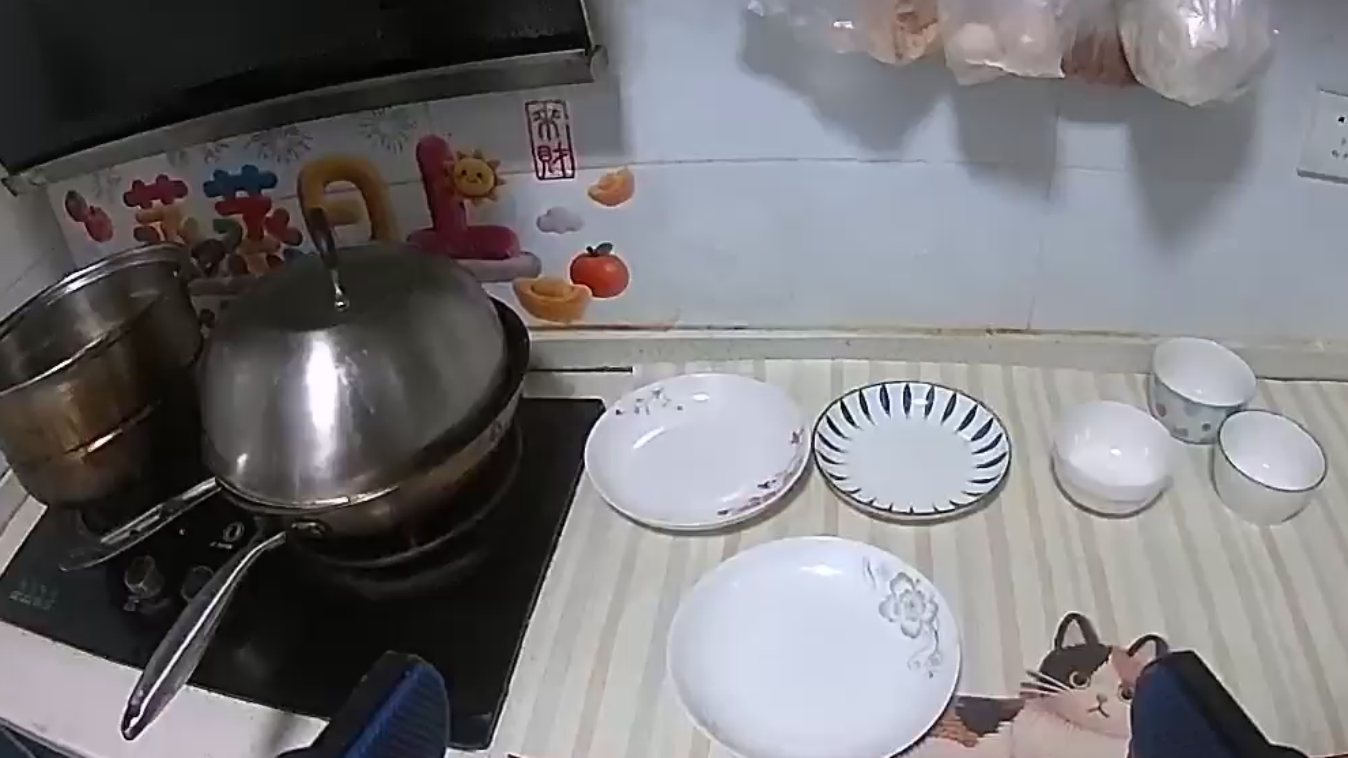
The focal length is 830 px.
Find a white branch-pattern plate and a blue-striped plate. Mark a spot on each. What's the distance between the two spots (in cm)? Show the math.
White branch-pattern plate: pixel (695, 447), depth ~ 83.2 cm
Blue-striped plate: pixel (910, 451), depth ~ 81.2 cm
Difference across the image ~ 21.3 cm
Depth difference = 83.2 - 81.2 = 2.0 cm
Total distance = sqrt(difference across the image**2 + depth difference**2) = sqrt(21.3**2 + 2.0**2) = 21.4 cm
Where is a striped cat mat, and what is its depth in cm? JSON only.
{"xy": [1257, 634], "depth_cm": 62.1}
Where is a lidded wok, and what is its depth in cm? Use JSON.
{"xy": [359, 389], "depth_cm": 58.2}
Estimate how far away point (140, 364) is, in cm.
64.3
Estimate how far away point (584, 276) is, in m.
0.892
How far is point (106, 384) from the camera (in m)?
0.608
